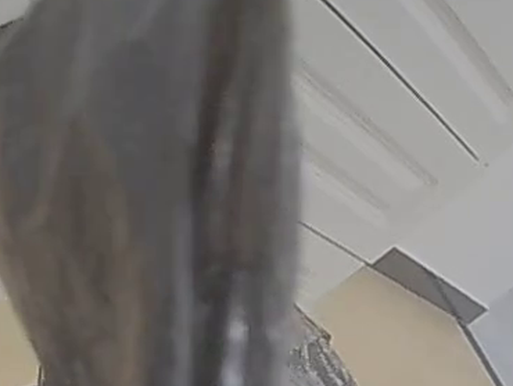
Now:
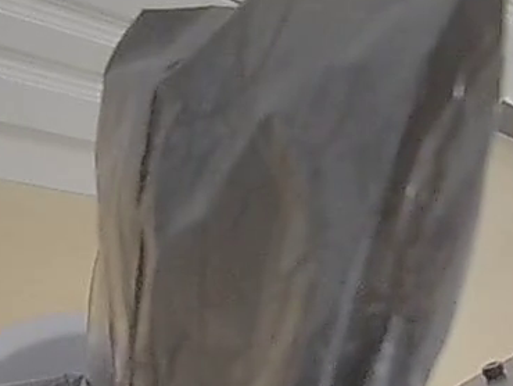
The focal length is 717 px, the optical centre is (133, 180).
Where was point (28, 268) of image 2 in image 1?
out of view
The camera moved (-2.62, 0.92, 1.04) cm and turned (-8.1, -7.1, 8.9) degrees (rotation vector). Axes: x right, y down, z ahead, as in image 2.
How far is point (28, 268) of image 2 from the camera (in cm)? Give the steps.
Same point in image 1: out of view, so can't triangulate
Estimated depth ≈ 62.9 cm
